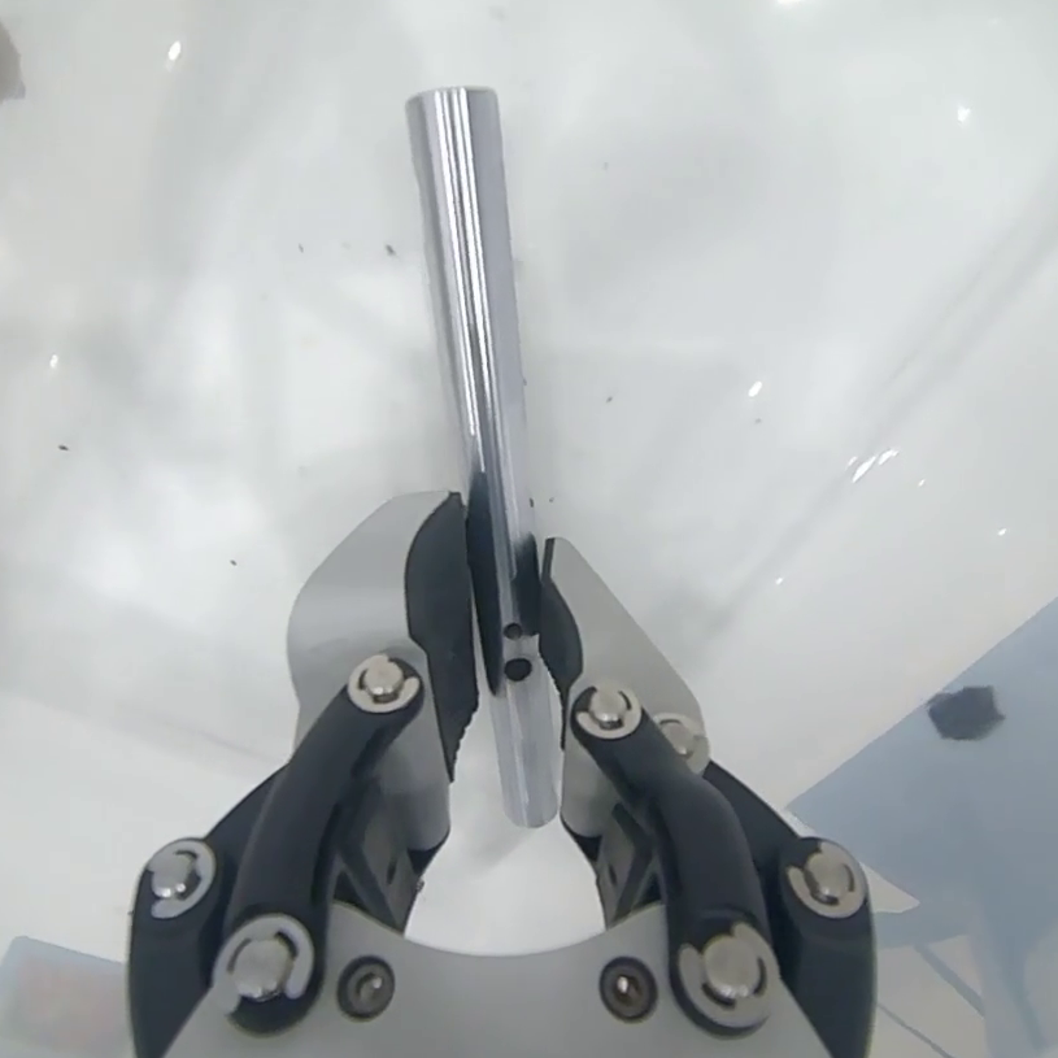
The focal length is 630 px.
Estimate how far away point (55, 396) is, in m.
0.129
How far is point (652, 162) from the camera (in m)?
0.116
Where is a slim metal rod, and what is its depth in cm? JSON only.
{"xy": [453, 125], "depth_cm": 10.1}
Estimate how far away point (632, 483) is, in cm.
14.3
